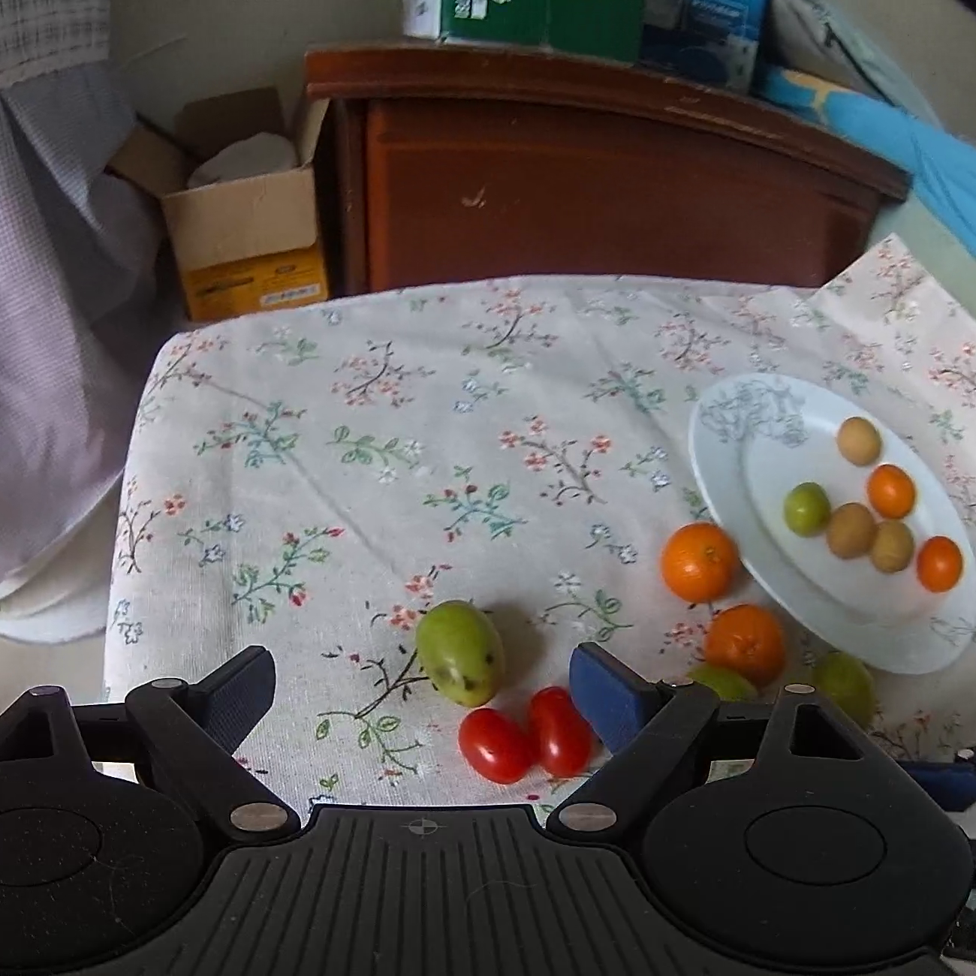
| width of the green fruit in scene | 1.1 in. |
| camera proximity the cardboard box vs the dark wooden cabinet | The dark wooden cabinet. |
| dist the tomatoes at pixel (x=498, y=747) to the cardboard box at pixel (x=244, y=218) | 16.4 in. |
